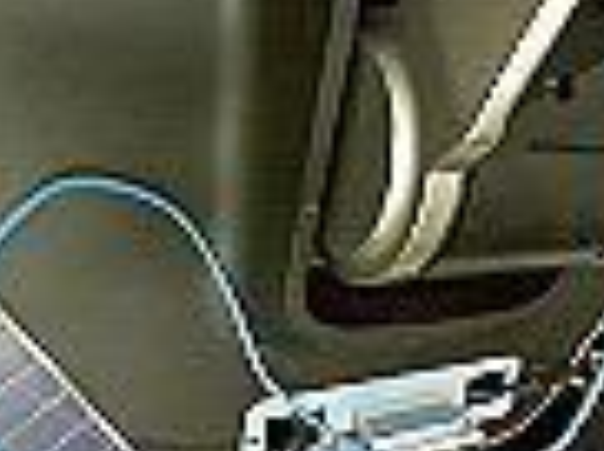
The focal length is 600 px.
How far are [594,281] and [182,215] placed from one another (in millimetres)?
328

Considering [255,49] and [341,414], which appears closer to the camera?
[255,49]

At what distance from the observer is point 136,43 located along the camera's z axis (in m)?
0.265

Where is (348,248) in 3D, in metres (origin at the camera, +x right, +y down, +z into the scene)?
(0.022, 0.011, 0.272)

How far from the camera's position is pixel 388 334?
0.341 m

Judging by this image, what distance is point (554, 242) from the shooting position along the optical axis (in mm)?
290

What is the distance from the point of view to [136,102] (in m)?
0.272

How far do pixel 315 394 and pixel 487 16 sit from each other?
0.243 m

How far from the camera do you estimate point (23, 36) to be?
24.8cm

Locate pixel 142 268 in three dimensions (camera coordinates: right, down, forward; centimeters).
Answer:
(-7.5, 2.1, 29.2)

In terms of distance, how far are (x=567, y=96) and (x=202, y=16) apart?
15.9cm

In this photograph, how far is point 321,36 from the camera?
0.259 m

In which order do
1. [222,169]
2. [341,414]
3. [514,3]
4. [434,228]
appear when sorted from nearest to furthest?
[514,3], [434,228], [222,169], [341,414]

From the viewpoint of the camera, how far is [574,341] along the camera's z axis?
0.465 meters

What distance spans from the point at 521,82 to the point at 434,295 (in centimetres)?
19.7

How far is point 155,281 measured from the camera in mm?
297

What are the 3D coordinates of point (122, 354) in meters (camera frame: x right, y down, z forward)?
(-0.088, 0.065, 0.300)

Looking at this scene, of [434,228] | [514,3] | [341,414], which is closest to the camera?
[514,3]

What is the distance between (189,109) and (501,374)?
0.302 meters

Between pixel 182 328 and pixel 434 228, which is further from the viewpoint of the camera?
pixel 182 328

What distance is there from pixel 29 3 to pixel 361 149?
0.140 metres

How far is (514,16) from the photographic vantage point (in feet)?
0.649

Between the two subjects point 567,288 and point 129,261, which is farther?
point 567,288
